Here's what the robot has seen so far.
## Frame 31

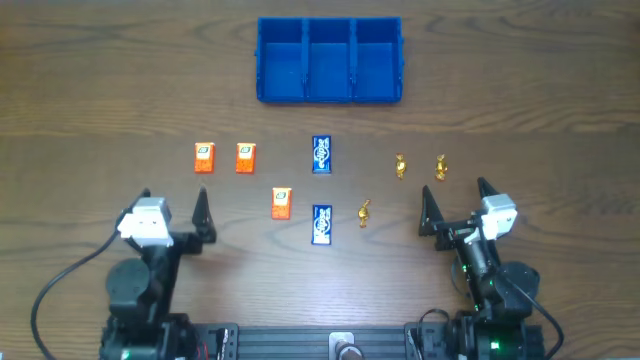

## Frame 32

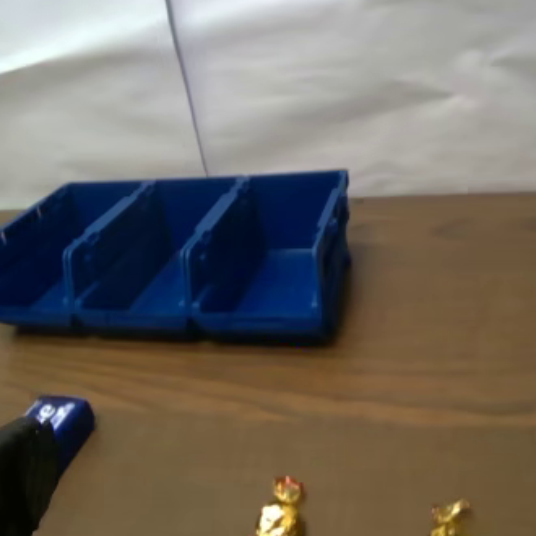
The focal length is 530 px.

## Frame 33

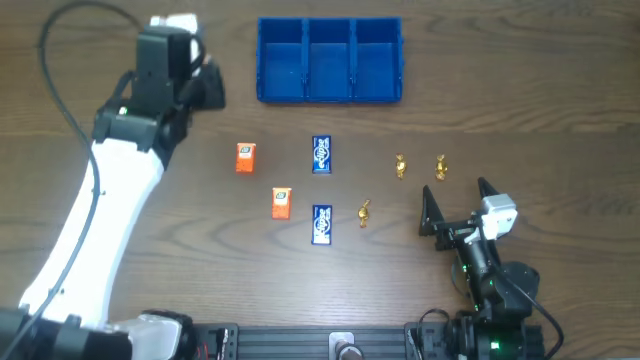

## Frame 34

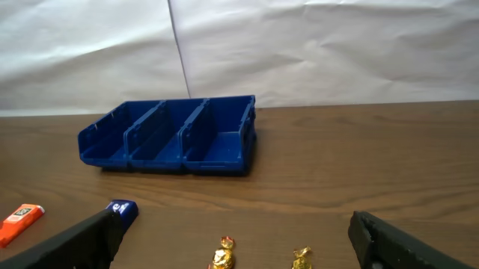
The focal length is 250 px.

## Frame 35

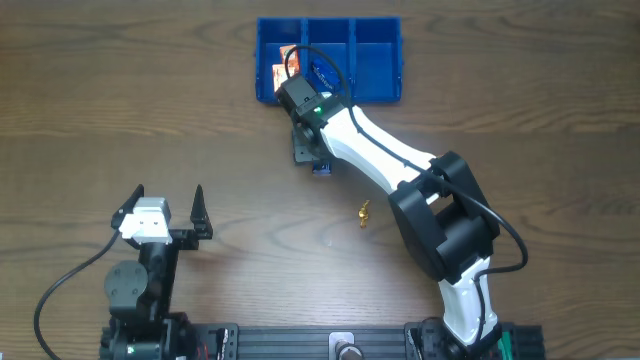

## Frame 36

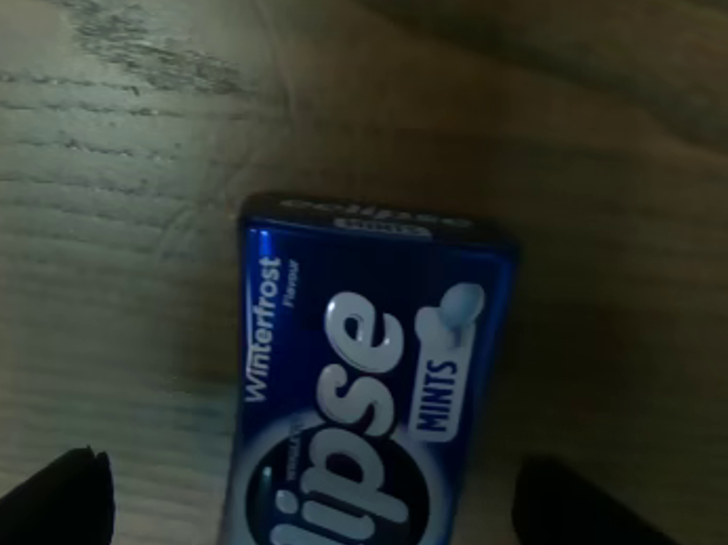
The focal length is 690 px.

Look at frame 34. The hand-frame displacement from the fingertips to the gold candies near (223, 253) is 1 inch left, 6 inches down and 4 inches forward.
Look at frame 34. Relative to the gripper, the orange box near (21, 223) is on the left.
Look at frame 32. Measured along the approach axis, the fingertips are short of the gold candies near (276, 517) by 4 inches.
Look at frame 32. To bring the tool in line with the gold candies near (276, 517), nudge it left.
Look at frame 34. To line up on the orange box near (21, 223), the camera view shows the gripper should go down.
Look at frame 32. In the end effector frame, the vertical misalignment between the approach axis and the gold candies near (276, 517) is 6 inches down.
